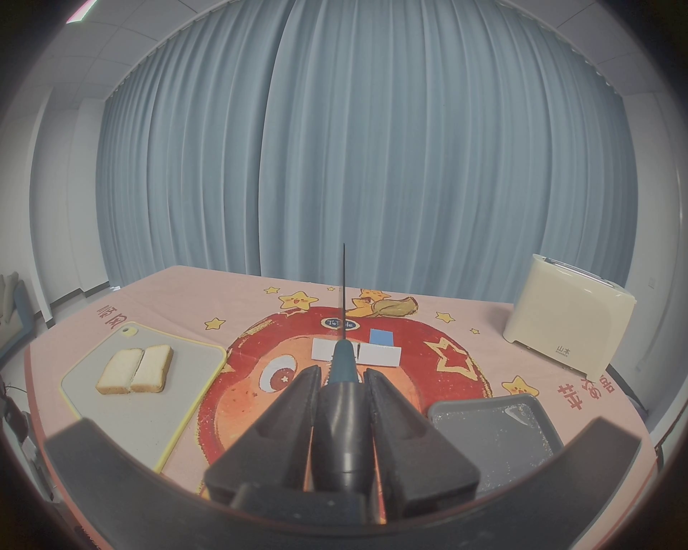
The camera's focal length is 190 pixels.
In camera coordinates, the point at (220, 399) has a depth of 6.1 in.
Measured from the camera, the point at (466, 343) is 10.6 in away.
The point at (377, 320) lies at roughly 13.0 in from the camera.
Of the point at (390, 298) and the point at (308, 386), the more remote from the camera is the point at (390, 298).
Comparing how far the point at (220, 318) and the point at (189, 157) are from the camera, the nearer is the point at (220, 318).
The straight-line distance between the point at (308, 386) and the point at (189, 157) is 59.4 in.
